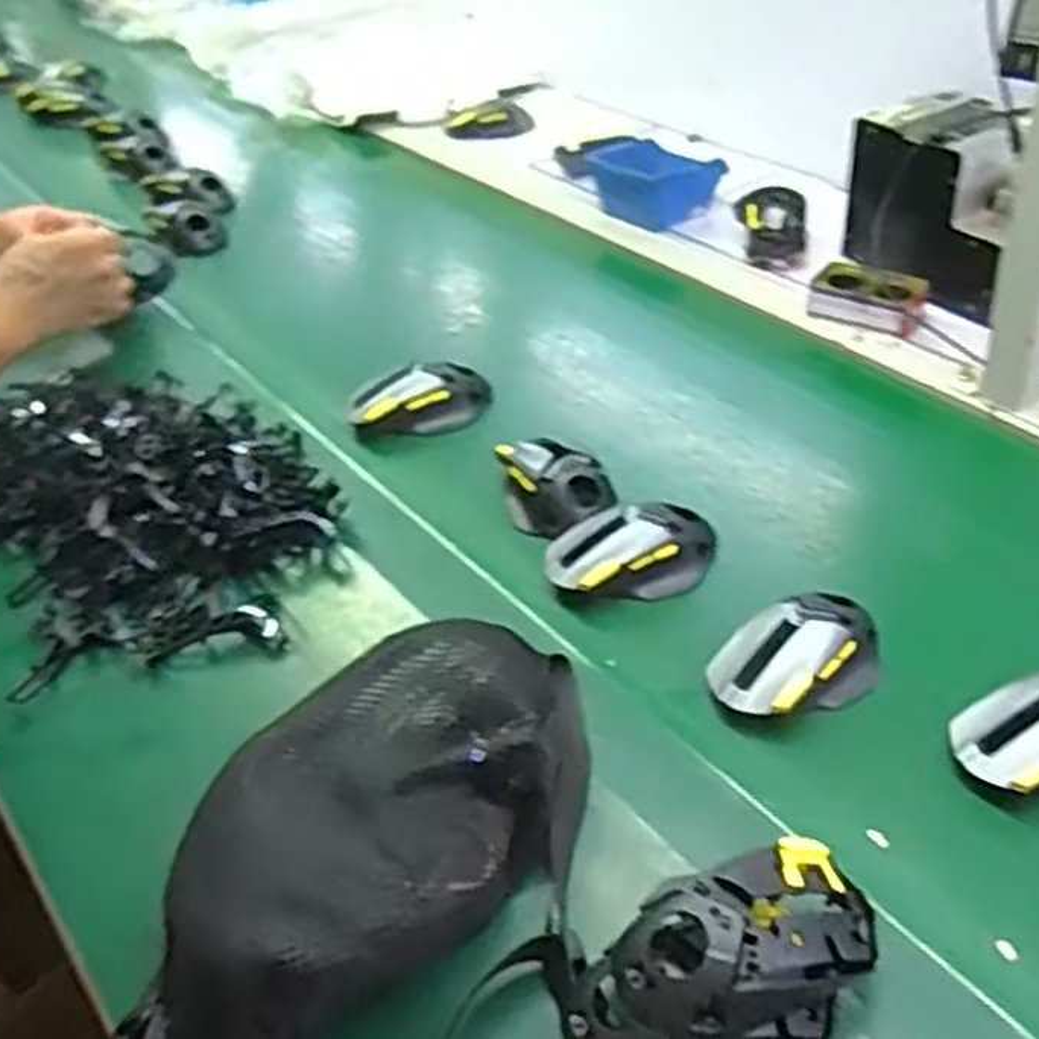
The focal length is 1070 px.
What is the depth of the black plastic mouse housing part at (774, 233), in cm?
110.6
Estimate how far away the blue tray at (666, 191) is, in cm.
119.9
